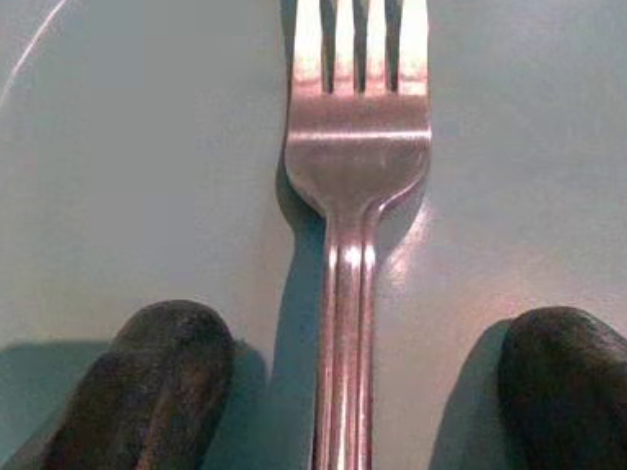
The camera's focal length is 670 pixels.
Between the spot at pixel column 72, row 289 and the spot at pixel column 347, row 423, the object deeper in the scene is the spot at pixel column 72, row 289.
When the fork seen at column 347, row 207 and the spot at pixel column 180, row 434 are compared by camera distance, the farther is the fork seen at column 347, row 207.
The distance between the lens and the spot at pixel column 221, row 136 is 4.6in.
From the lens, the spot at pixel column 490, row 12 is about 4.8in away.
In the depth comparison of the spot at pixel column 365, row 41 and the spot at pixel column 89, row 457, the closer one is the spot at pixel column 89, row 457.
